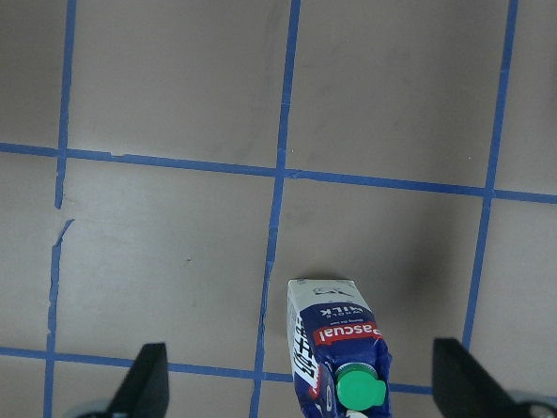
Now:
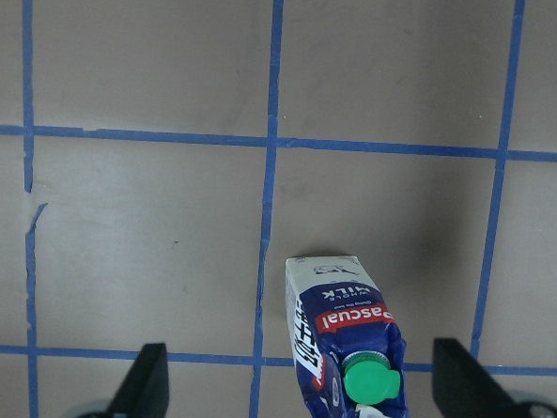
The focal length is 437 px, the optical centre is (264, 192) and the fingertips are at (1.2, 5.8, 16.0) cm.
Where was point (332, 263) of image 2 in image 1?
[331, 285]
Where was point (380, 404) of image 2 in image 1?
[368, 410]
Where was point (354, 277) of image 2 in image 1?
[349, 298]
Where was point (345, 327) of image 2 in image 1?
[339, 340]
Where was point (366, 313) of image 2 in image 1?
[358, 329]
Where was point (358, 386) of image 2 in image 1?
[349, 393]
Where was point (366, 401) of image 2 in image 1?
[356, 407]
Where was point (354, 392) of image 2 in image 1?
[345, 399]
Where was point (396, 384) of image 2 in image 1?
[382, 393]
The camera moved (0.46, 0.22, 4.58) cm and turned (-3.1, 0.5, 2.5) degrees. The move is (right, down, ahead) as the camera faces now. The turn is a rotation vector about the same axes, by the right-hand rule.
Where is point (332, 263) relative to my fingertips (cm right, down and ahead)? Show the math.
In image 1: (331, 285)
Lens distortion: small
Corrected for the turn = (331, 285) rotated by (3.1, -0.5, -2.5) degrees = (330, 258)
Shift in y = 258 - 263 = -5 px, too small to triangulate
Depth ≈ 42.0 cm
Right of the camera = (x - centre x) × depth / focal length = (332 - 264) × 42.0 / 437 = 6.5 cm
Down from the camera = (y - centre y) × depth / focal length = (263 - 192) × 42.0 / 437 = 6.8 cm
From the fingertips = (right, down, depth) - fingertips = (6.5, 6.8, 42.0) - (1.2, 5.8, 16.0) = (5.3, 1.0, 26.0) cm
Would the fingertips close on that exact spot? no
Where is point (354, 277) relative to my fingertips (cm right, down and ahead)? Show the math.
In image 1: (349, 298)
Lens distortion: small
Corrected for the turn = (349, 298) rotated by (3.1, -0.5, -2.5) degrees = (348, 269)
Shift in y = 269 - 277 = -8 px, too small to triangulate
Depth ≈ 36.9 cm
Right of the camera = (x - centre x) × depth / focal length = (354 - 264) × 36.9 / 437 = 7.6 cm
Down from the camera = (y - centre y) × depth / focal length = (277 - 192) × 36.9 / 437 = 7.2 cm
From the fingertips = (right, down, depth) - fingertips = (7.6, 7.2, 36.9) - (1.2, 5.8, 16.0) = (6.4, 1.4, 20.9) cm
Would the fingertips close on that exact spot? no
